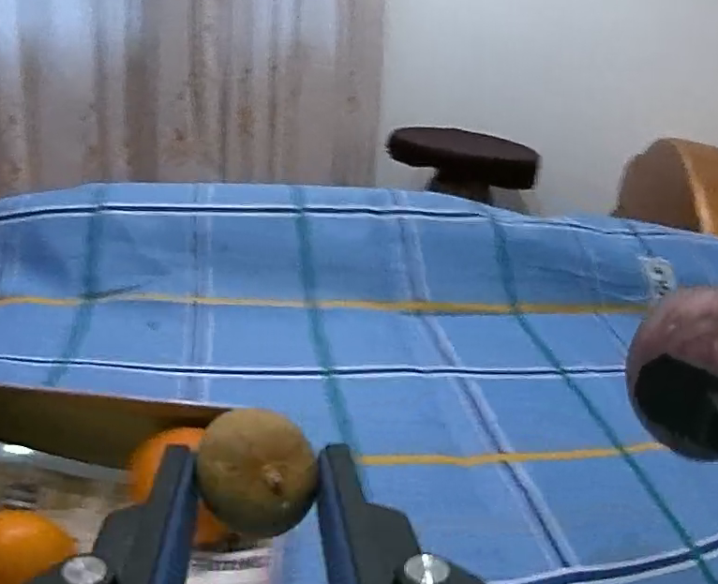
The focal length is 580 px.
Out of point (208, 135) and point (345, 517), which is closer in?

Point (345, 517)

What's the depth of point (35, 326) in this frame?

335 millimetres

So which is further, point (593, 169) or point (53, 407)?

Point (593, 169)

Which one is farther, camera-wise: point (230, 217) or point (273, 452)?

Point (230, 217)

What distance is there between point (273, 452) and point (53, 407)?

154 millimetres

